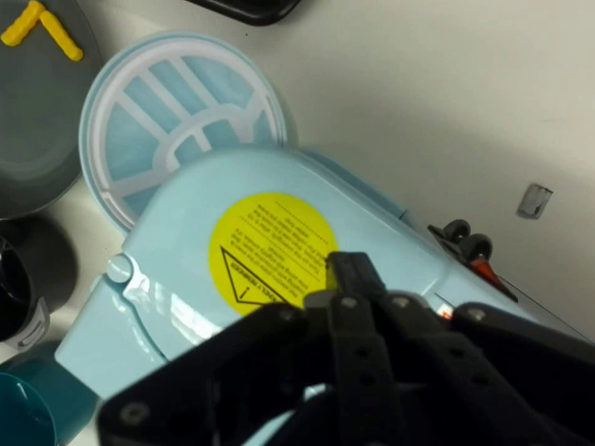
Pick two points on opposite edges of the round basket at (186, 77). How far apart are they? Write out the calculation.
Actual size ≈ 11.1 cm
Opposite edges: (82, 164), (257, 69)
Size in pixels = √((257 - 82)² + (164 - 69)²) = 199 px
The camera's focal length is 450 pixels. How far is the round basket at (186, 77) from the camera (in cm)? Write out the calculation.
Distance = focal length × actual size / size in pixels = 450 × 11.1 / 199 = 25.1 cm
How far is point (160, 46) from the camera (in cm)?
23.7
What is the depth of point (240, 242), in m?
0.22
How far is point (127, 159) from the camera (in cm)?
26.9
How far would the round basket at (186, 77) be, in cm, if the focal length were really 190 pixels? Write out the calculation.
Distance = focal length × actual size / size in pixels = 190 × 11.1 / 199 = 10.6 cm
